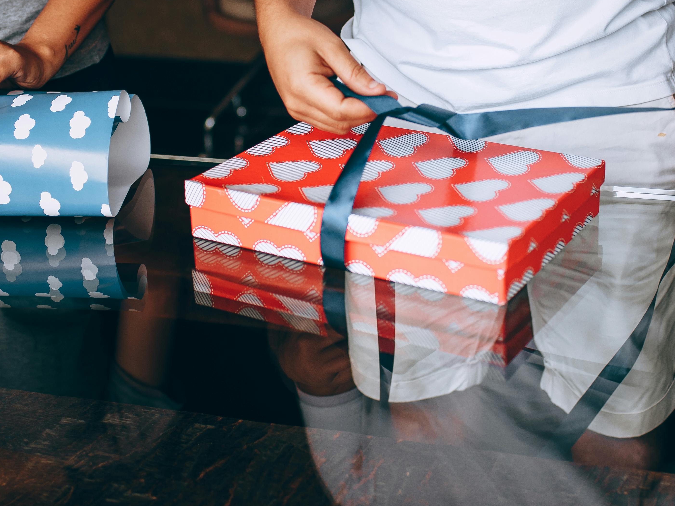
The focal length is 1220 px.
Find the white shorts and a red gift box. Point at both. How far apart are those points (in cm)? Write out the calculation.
White shorts: at (617, 268), depth ~ 108.5 cm
Red gift box: at (404, 206), depth ~ 107.3 cm
Gap in the image plane ~ 19.8 cm
Depth gap = 108.5 - 107.3 = 1.2 cm
Straight-line distance = sqrt(gap in the image plane**2 + depth gap**2) = sqrt(19.8**2 + 1.2**2) = 19.8 cm
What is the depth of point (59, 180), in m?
1.201
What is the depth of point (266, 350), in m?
0.990
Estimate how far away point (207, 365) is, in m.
0.976
